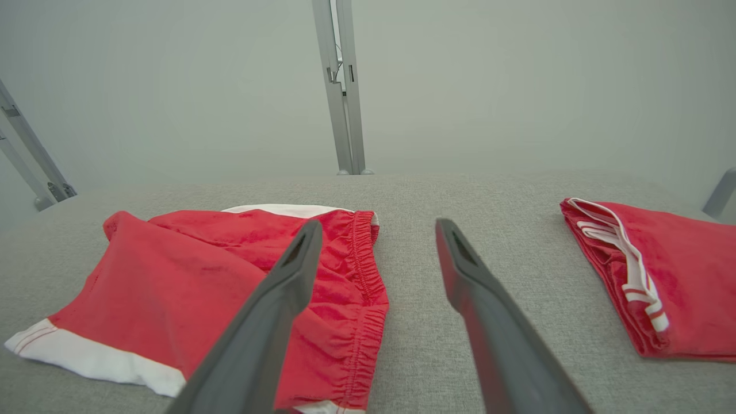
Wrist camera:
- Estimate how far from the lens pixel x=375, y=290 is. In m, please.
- roughly 0.238 m
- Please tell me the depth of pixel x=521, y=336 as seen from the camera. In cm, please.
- roughly 6.3 cm
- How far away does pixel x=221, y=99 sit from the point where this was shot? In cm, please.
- roughly 72.6 cm
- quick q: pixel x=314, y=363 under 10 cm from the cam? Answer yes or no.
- no
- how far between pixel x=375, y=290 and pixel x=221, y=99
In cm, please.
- roughly 71.0 cm
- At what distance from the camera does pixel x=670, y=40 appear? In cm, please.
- roughly 54.1 cm
